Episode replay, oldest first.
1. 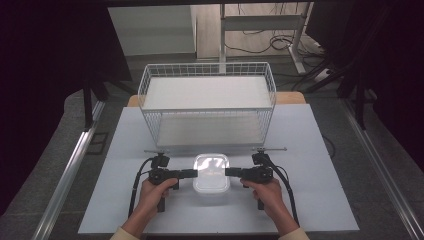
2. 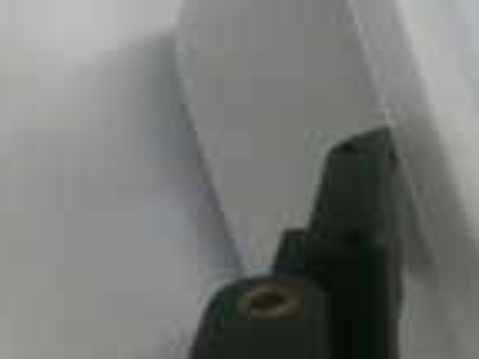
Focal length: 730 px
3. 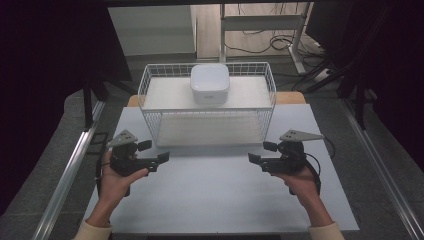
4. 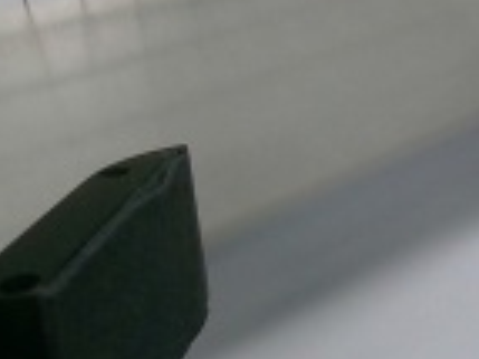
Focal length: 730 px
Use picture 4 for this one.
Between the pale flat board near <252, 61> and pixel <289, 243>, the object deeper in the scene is the pale flat board near <252, 61>.
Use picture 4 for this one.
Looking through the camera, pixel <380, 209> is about three hundred seventeen millimetres away.
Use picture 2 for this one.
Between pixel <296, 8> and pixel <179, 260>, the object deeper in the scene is pixel <179, 260>.
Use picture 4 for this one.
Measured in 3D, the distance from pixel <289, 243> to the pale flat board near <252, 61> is ninety-four millimetres.
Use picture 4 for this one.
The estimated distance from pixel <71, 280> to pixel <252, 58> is two hundred eighty-four millimetres.
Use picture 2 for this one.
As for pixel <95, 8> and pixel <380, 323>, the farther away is pixel <95, 8>.
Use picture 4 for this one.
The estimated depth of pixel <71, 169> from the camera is three hundred eight millimetres.
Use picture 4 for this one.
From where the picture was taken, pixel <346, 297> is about two hundred eighty-eight millimetres away.
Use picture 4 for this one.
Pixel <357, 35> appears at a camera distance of three hundred sixty-eight millimetres.
